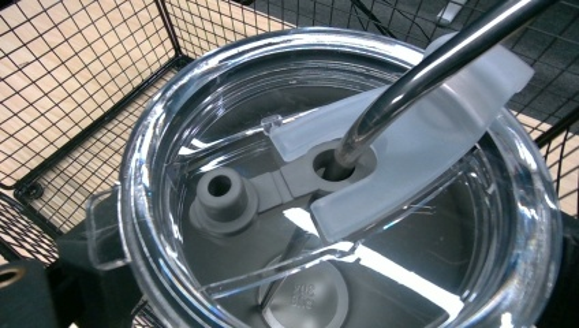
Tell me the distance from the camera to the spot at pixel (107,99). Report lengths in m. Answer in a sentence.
The camera is 0.30 metres from the spot at pixel (107,99).
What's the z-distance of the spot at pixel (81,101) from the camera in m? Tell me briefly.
About 0.30 metres from the camera.
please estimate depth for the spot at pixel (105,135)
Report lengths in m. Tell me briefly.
Estimated at 0.28 metres.
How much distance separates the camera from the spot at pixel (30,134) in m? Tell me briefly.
About 0.28 metres from the camera.
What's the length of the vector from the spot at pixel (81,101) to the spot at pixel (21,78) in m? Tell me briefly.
Roughly 0.08 metres.
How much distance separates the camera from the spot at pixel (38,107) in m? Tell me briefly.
Around 0.29 metres.
